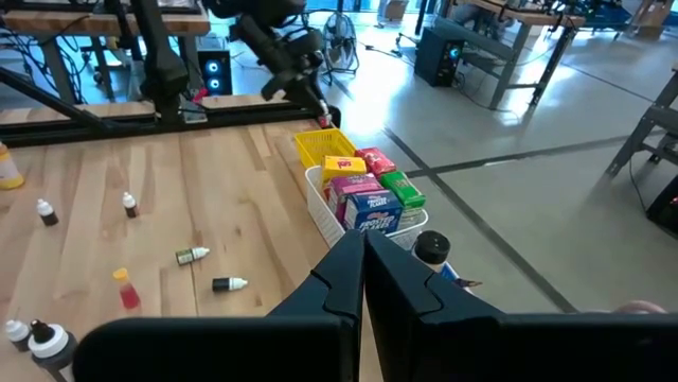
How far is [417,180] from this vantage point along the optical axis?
87.53 inches

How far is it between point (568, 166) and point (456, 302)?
305.2 cm

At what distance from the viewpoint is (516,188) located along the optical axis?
2278 mm

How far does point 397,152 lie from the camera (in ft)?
8.10

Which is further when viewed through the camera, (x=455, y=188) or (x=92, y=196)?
(x=455, y=188)

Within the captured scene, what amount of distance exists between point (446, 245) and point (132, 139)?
27.86 inches

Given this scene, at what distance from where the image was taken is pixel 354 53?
137.03 inches

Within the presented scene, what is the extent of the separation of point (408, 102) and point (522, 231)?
64.96 inches

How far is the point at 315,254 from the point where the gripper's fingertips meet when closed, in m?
0.47

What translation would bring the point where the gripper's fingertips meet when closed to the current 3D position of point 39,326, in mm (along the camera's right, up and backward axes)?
(-289, -111, -211)

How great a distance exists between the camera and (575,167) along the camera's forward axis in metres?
2.57

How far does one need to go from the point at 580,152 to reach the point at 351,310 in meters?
3.35

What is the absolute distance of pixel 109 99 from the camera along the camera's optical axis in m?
2.62

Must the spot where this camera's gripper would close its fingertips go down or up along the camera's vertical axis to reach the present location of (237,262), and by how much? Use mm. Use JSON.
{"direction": "down", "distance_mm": 97}

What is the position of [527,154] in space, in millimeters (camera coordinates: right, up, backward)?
(1472, 265, -2658)

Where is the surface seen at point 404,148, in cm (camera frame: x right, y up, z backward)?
(49.1, 29.7, -253.0)

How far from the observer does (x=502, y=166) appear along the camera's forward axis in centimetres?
247.4

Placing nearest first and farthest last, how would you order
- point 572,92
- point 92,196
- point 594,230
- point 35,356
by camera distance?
point 35,356
point 92,196
point 594,230
point 572,92

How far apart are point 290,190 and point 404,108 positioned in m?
2.54

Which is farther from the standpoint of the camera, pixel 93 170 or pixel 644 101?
pixel 644 101

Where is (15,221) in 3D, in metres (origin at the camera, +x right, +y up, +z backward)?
(-0.521, -0.053, -0.553)

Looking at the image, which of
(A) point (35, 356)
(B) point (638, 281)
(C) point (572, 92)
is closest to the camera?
(A) point (35, 356)

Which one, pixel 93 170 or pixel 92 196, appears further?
pixel 93 170

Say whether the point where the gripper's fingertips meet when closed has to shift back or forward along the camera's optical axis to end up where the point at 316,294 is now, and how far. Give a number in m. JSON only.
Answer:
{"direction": "back", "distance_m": 0.043}

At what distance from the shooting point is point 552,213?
6.913 ft

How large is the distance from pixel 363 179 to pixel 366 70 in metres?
3.42

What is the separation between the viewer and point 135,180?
663mm
